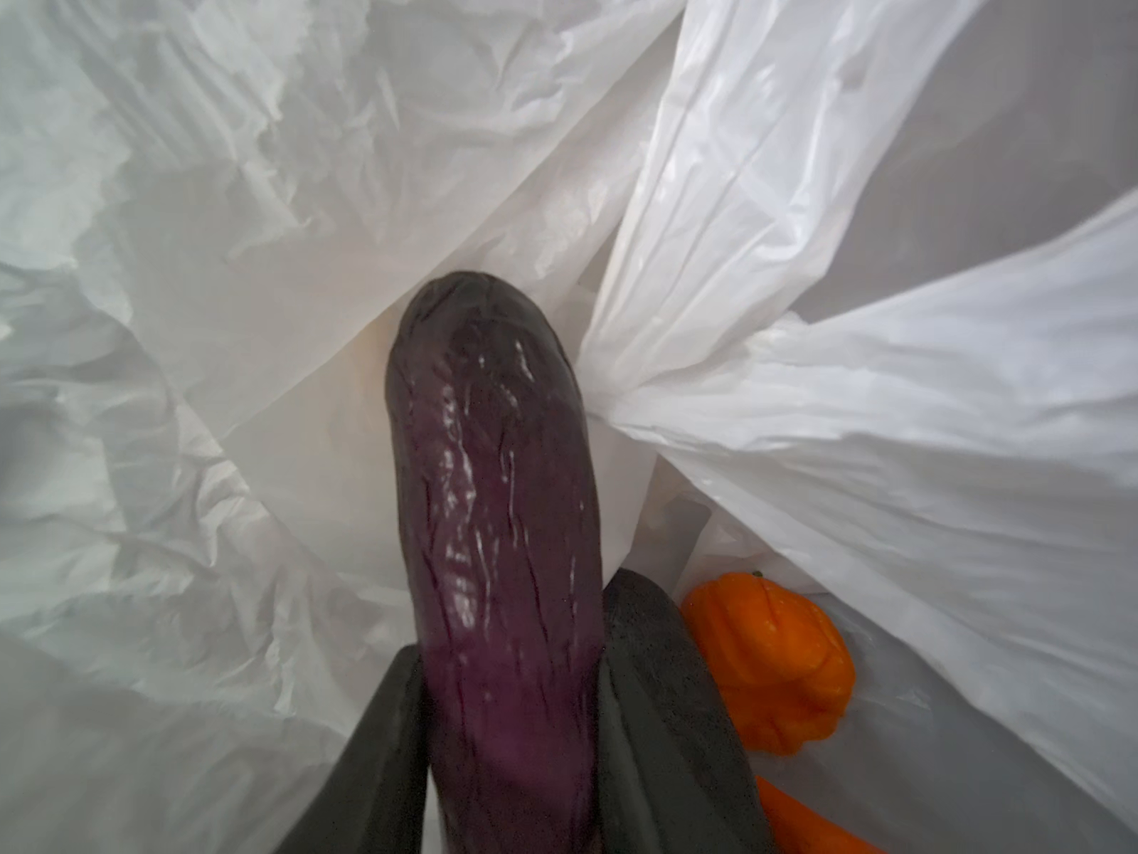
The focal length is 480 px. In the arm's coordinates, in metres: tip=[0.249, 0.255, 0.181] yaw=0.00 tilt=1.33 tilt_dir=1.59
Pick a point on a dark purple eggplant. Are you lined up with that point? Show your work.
Dark purple eggplant: at (484, 396)
Going straight down, the gripper lands at: (507, 681)
Error right in the picture ≈ 0.001 m
Error up in the picture ≈ 0.020 m
Picture right, in the arm's axes = (cos(yaw), sin(yaw)) = (cos(0.00), sin(0.00)) = (1.000, 0.000)
Picture up, in the arm's axes = (-sin(yaw), cos(yaw)) = (0.000, 1.000)
Move = error right × picture right + error up × picture up = 0.001 × (1.000, 0.000) + 0.020 × (0.000, 1.000) = (0.001, 0.020) m
Goal = tip + move = (0.249, 0.255) + (0.001, 0.020) = (0.250, 0.275) m
Length of the move = √(0.001² + 0.020²) = 0.02002 m
Lined up (within 0.02 m)? 0.02002 ≥ 0.02, so no
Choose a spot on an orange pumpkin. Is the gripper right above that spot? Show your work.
Orange pumpkin: at (768, 642)
Going straight down, the gripper lands at: (507, 681)
Error right in the picture ≈ 0.104 m
Error up in the picture ≈ 0.056 m
Picture right, in the arm's axes = (cos(yaw), sin(yaw)) = (cos(0.00), sin(0.00)) = (1.000, 0.000)
Picture up, in the arm's axes = (-sin(yaw), cos(yaw)) = (0.000, 1.000)
Move = error right × picture right + error up × picture up = 0.104 × (1.000, 0.000) + 0.056 × (0.000, 1.000) = (0.104, 0.056) m
Goal = tip + move = (0.249, 0.255) + (0.104, 0.056) = (0.353, 0.311) m
Length of the move = √(0.104² + 0.056²) = 0.118 m
Lined up (within 0.02 m)? 0.118 ≥ 0.02, so no
